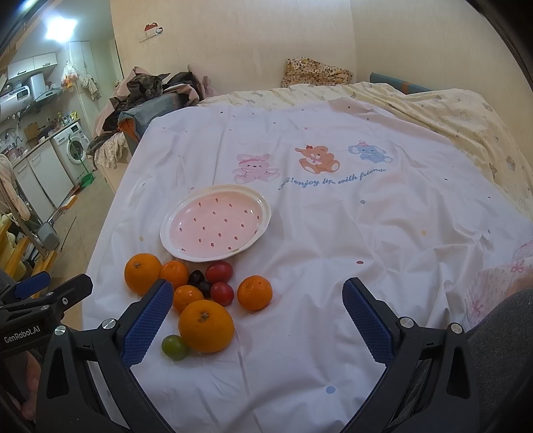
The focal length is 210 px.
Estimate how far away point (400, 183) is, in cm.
36.9
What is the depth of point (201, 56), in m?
1.209
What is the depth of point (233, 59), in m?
1.270
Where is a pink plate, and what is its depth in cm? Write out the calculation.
Pixel: (217, 221)
Edges: (161, 241), (269, 205)
Span in pixels = sqrt((269 - 161)**2 + (241 - 205)**2) = 114 px
True span ~ 19.7 cm
Depth = focal length * true span / span in pixels = 210 * 19.7 / 114 = 36.3 cm
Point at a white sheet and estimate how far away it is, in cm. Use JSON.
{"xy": [422, 220], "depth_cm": 28.9}
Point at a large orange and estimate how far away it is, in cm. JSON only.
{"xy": [206, 326], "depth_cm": 17.7}
